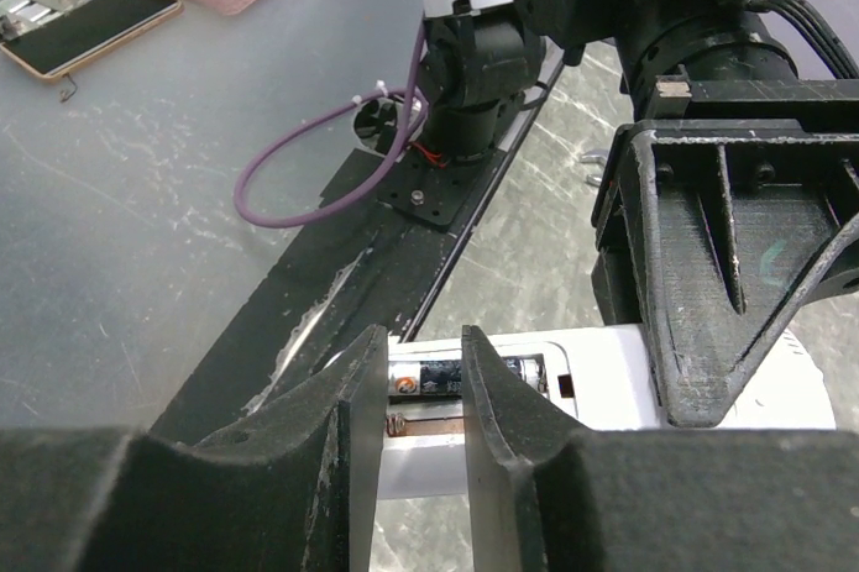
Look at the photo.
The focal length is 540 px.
Measure the gap from the fingertips to the battery. (in cm)
1.1
